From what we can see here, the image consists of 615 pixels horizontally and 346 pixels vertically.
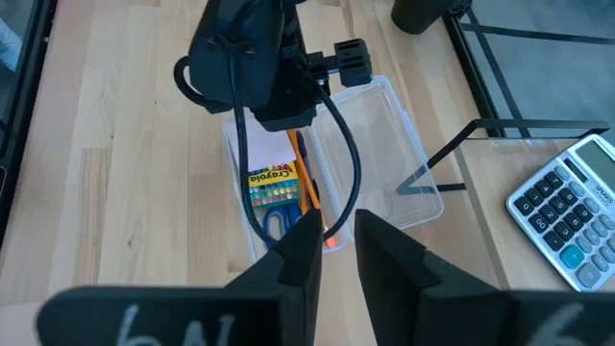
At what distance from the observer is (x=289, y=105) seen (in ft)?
0.923

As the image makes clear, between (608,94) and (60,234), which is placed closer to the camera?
(60,234)

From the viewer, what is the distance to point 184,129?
1.455 feet

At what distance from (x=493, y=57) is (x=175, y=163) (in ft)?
7.297

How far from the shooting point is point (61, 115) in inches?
16.08

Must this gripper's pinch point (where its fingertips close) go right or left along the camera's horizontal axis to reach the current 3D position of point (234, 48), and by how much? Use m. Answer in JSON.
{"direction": "left", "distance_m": 0.058}

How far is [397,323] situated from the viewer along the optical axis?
0.069 meters

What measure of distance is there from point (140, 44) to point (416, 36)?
525 mm

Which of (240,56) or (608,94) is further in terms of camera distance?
(608,94)

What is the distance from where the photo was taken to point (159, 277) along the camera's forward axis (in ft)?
1.197

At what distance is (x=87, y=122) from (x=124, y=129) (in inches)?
1.82

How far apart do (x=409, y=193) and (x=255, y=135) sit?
0.851 feet

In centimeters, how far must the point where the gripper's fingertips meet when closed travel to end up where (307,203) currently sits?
31.4

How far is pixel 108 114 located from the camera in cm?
42.4

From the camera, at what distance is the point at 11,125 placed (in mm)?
382

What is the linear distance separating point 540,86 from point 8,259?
8.412 ft

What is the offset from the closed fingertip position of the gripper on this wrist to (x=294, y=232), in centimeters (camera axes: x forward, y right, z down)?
(-2.4, -1.4, -0.2)

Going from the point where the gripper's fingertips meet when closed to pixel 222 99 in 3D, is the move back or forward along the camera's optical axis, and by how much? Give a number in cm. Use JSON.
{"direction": "forward", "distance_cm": 12.8}

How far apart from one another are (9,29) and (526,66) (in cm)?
251.8

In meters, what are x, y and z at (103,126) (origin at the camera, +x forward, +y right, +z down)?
(0.417, -0.277, -0.059)

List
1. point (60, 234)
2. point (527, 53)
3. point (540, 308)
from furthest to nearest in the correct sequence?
point (527, 53)
point (60, 234)
point (540, 308)

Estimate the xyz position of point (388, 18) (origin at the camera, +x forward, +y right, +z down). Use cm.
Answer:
(64.8, 16.9, -31.8)

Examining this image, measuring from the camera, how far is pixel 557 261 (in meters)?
0.315

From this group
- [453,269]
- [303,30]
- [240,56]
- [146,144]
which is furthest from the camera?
[303,30]

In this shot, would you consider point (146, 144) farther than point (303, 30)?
No

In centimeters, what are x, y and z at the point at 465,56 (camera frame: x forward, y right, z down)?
(64.2, 32.7, -23.7)

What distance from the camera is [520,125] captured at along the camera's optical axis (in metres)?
0.367
